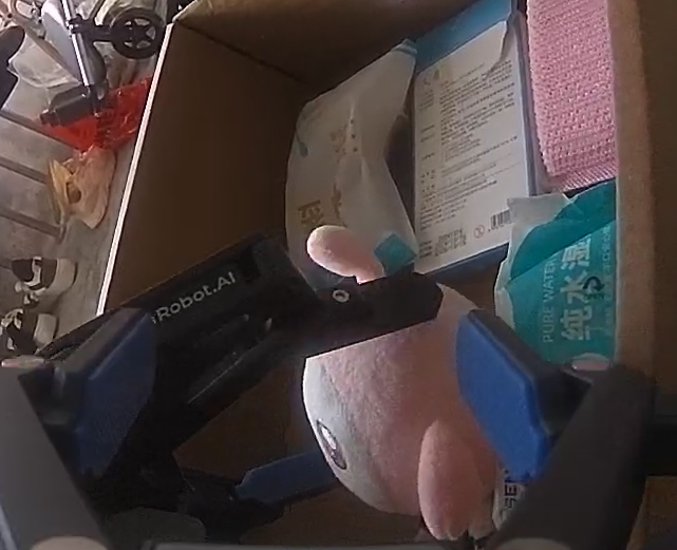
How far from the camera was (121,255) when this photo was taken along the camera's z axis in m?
0.393

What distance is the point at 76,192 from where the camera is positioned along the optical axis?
2.268 meters

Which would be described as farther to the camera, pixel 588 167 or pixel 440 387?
pixel 588 167

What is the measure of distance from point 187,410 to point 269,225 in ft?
0.726

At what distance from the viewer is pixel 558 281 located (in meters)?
0.265

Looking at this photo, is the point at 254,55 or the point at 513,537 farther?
the point at 254,55

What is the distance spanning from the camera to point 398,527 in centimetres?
33.3

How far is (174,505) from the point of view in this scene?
10.13 inches

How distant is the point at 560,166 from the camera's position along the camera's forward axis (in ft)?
1.026

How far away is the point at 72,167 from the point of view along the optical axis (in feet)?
7.454

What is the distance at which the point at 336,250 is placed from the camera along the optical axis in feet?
0.991

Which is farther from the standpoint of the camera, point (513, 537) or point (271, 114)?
point (271, 114)

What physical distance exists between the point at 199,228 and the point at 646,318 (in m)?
0.299

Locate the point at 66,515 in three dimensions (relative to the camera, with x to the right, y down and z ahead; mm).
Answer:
(-24, 22, 66)

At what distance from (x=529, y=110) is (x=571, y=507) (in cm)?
28.5

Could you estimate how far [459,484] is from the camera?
0.246m

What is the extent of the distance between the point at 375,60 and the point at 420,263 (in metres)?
0.138

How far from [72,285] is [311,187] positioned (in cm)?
201.2

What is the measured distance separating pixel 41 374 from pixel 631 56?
150 millimetres

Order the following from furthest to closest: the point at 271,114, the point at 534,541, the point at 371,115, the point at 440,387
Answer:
the point at 271,114
the point at 371,115
the point at 440,387
the point at 534,541

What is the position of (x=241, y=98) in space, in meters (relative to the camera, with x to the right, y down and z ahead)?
(-0.056, -0.101, 0.447)

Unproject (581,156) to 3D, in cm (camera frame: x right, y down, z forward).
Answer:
(9.7, -4.5, 30.4)

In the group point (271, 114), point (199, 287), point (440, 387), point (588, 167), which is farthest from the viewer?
point (271, 114)
